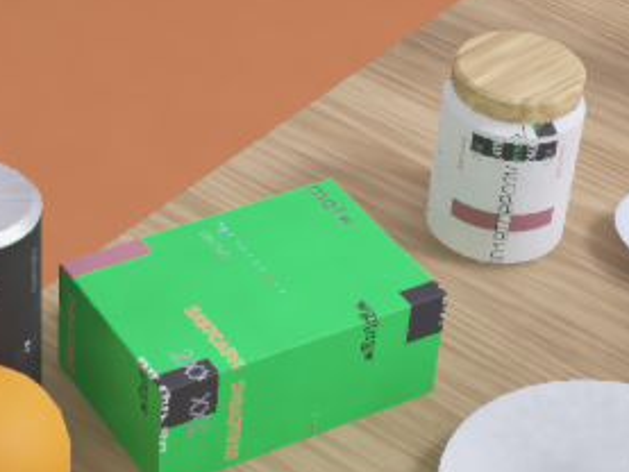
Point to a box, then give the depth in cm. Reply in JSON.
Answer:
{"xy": [248, 332], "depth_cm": 94.2}

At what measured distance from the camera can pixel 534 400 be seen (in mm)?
990

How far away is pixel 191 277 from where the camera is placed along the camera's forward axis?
3.178 ft

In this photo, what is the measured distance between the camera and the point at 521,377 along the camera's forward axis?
1.029 metres

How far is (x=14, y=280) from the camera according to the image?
904 mm

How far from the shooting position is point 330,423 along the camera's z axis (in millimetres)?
984

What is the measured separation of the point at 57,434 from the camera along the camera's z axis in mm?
887

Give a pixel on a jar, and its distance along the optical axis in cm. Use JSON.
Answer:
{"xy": [507, 148], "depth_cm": 104.4}
